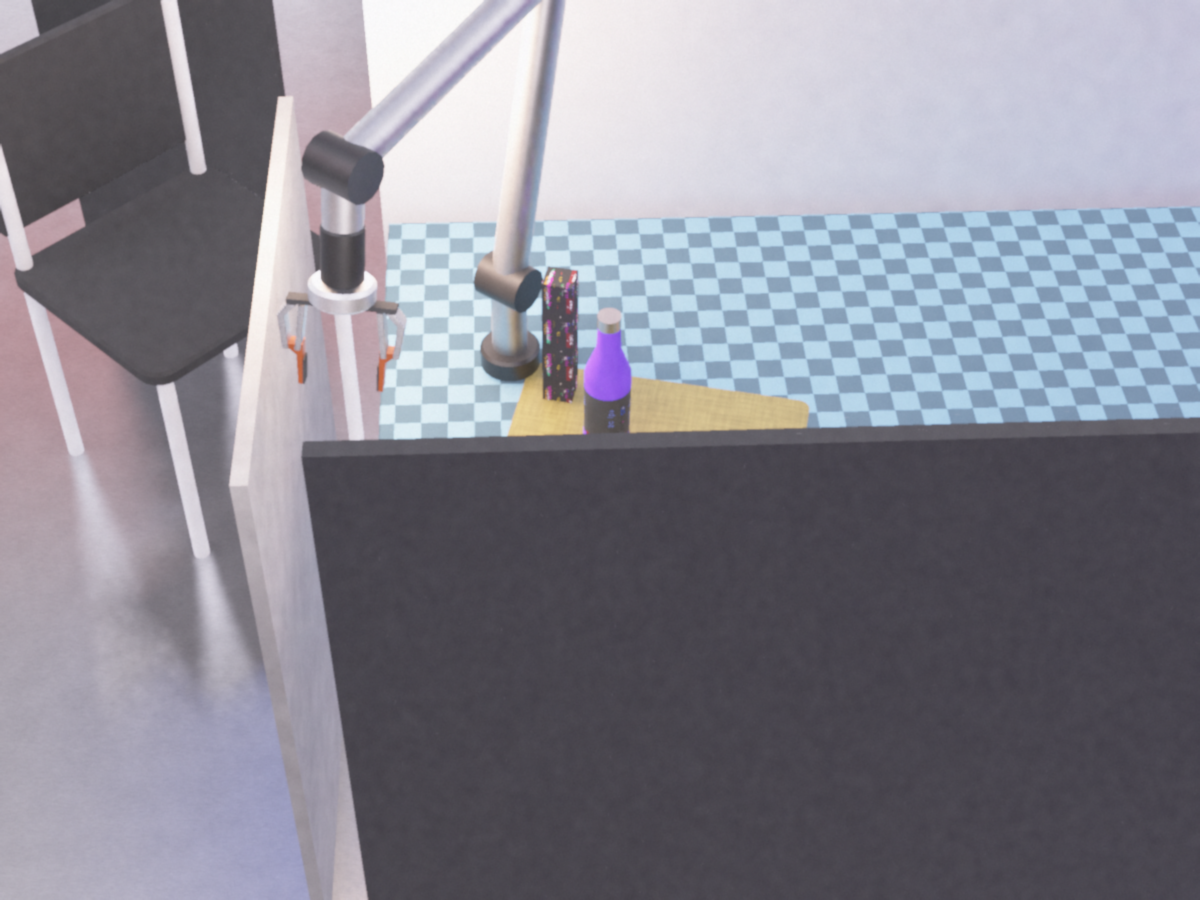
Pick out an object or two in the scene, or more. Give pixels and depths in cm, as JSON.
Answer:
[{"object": "bottle", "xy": [607, 379], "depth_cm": 221.8}]

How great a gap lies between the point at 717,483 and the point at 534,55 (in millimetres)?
751

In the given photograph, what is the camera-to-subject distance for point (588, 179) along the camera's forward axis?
8.714ft

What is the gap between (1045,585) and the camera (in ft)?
5.758

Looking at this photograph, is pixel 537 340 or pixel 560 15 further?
pixel 537 340

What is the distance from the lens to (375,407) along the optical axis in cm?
349.9

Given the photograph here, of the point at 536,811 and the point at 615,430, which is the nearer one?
the point at 536,811

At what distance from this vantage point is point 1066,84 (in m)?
2.581

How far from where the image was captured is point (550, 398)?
240.0 cm

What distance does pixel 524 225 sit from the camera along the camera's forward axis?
2.277 meters

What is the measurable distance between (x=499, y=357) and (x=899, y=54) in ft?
2.378

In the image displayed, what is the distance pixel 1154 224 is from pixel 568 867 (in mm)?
1360

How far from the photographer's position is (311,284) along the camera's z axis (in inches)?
80.10

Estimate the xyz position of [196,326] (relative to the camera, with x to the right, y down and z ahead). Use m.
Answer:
(-0.677, -0.207, 2.970)

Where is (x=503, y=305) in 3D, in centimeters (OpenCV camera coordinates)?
(-12.8, -19.2, 234.9)

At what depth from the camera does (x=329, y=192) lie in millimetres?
1964

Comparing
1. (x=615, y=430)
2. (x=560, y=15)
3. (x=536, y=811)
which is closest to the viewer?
(x=536, y=811)

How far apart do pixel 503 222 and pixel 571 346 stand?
0.607 ft
